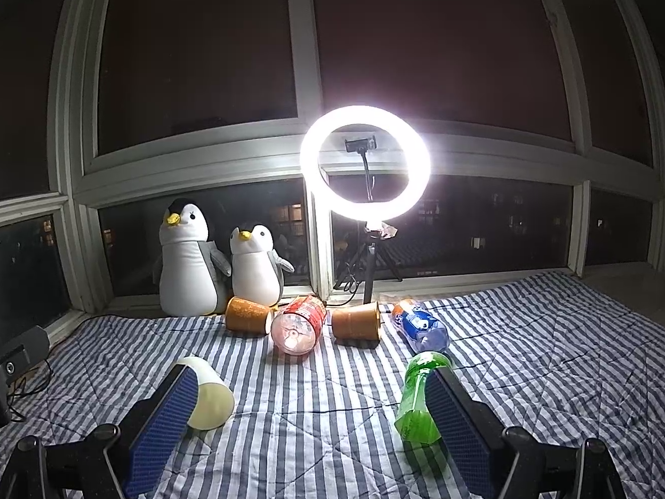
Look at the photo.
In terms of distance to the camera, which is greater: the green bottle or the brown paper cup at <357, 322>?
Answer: The brown paper cup.
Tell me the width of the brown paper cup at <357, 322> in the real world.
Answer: 61 millimeters.
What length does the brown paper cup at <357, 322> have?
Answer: 90 millimeters.
